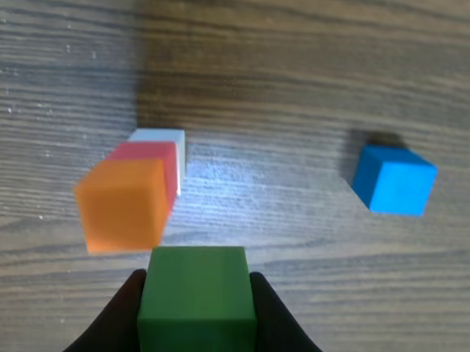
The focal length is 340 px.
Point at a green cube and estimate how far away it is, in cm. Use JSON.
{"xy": [195, 289], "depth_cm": 8.4}
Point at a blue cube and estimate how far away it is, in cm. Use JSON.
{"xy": [393, 179], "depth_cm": 15.9}
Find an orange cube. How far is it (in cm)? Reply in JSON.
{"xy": [121, 203], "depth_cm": 11.4}
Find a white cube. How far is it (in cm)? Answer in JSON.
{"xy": [162, 139], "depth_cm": 16.2}
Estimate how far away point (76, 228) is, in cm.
20.9
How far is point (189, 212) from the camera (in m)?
0.201
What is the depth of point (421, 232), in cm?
19.9
